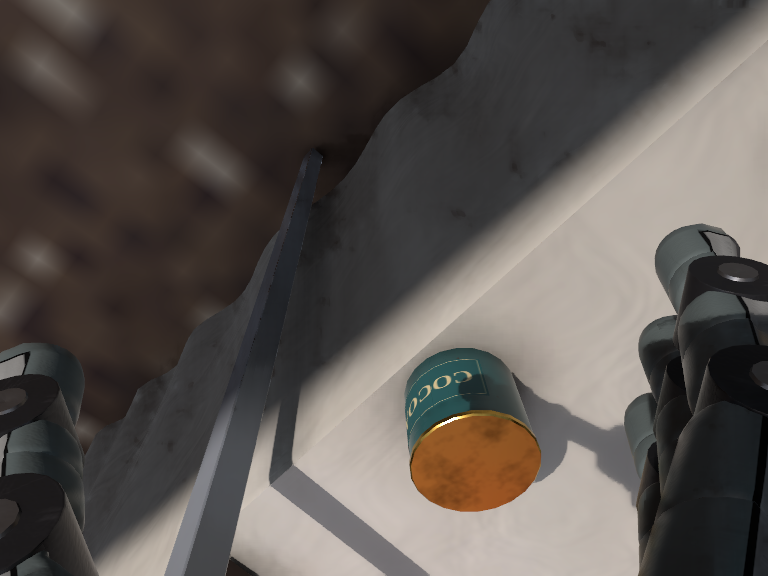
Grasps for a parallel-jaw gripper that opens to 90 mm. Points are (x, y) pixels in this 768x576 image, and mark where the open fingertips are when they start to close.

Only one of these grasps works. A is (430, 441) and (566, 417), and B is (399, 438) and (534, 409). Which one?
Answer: B

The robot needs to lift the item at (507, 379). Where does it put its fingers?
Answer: [[401, 445], [536, 418]]

